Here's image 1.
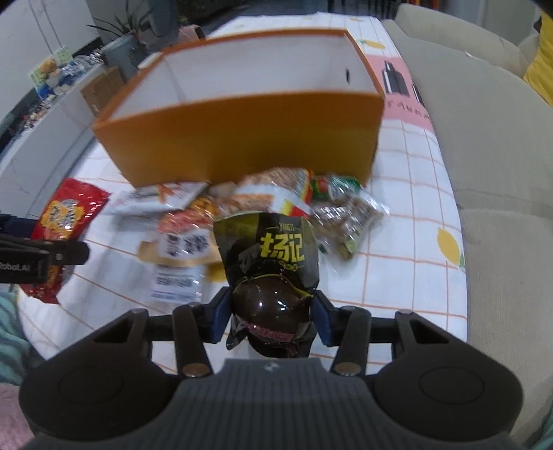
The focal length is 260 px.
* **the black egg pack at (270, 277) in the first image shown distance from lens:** 5 inches
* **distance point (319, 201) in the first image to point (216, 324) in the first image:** 6 inches
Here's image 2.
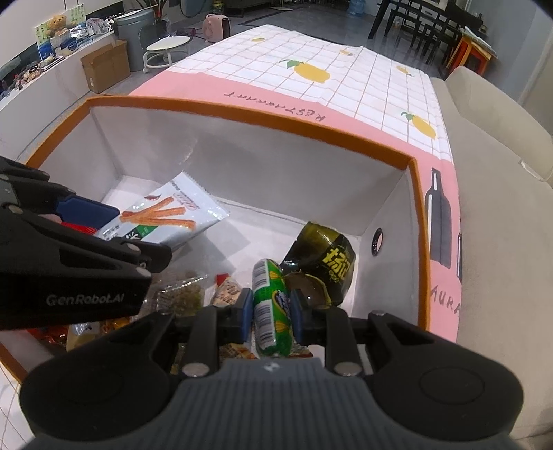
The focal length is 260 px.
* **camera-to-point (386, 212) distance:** 7 inches
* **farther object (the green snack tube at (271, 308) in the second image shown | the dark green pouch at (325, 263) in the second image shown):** the dark green pouch
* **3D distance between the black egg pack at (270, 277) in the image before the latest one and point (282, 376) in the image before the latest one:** 3 inches
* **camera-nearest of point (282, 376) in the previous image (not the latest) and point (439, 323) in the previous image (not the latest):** point (282, 376) in the previous image (not the latest)
